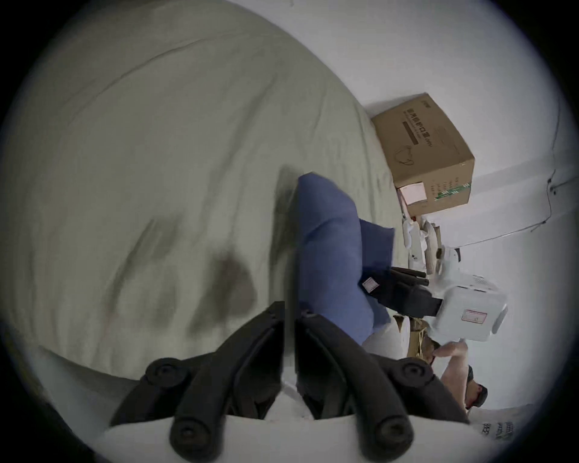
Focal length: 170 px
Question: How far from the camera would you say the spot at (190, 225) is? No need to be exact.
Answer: 0.11 metres

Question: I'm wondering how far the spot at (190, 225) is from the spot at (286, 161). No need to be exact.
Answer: 0.13 metres

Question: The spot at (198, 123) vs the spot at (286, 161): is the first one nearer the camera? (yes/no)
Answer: yes

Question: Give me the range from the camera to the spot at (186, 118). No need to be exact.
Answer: 0.11 metres

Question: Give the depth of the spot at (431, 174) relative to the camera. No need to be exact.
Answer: 0.64 metres

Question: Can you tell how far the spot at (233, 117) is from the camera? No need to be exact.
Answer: 0.15 metres

